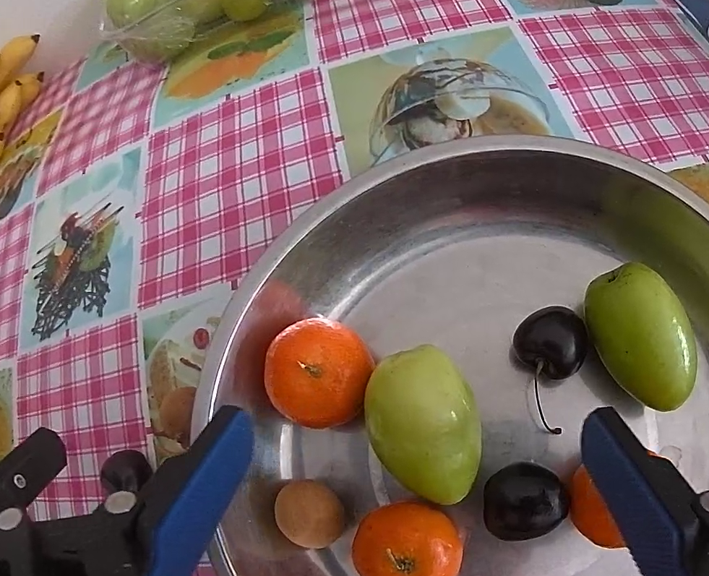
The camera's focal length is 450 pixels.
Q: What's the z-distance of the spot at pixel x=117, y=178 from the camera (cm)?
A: 26.0 centimeters.
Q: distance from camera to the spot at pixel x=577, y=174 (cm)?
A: 15.6 centimeters.
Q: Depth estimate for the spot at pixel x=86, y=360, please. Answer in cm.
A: 21.7 centimeters.
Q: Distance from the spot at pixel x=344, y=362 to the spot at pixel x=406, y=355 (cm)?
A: 2.2 centimeters.
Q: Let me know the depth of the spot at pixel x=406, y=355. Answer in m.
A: 0.143 meters.
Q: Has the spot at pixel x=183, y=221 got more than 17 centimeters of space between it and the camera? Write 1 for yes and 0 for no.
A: 1
